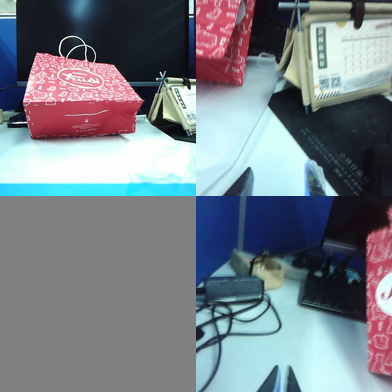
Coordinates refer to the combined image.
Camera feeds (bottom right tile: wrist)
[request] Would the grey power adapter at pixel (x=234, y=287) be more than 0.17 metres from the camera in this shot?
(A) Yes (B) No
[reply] (A) Yes
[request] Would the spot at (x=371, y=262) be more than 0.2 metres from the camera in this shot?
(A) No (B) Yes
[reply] (B) Yes
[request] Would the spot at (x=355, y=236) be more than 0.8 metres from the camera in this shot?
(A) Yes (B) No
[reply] (B) No
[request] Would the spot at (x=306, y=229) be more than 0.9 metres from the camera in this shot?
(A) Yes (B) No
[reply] (B) No
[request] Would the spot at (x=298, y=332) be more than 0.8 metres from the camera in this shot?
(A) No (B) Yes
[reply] (A) No
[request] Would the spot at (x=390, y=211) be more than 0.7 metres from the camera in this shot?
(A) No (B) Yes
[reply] (A) No
